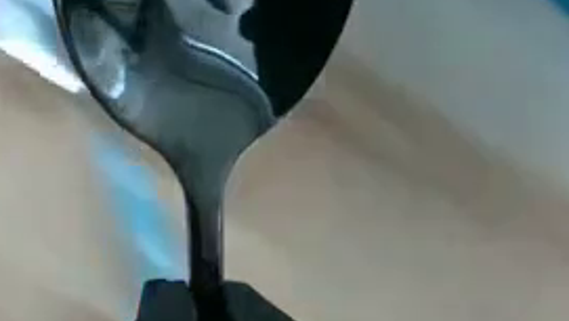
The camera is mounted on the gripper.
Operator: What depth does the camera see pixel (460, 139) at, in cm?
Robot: Looks like 19.6 cm.
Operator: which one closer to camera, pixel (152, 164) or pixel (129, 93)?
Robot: Pixel (129, 93) sits closer.
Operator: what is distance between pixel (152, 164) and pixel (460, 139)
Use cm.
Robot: ~8.5 cm
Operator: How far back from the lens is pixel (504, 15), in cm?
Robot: Looks like 20.1 cm.
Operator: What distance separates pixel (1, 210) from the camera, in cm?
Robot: 19.9 cm, roughly.
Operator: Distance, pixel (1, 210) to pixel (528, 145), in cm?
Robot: Best guess: 15.1 cm.
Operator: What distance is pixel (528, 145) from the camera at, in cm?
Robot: The depth is 19.5 cm.
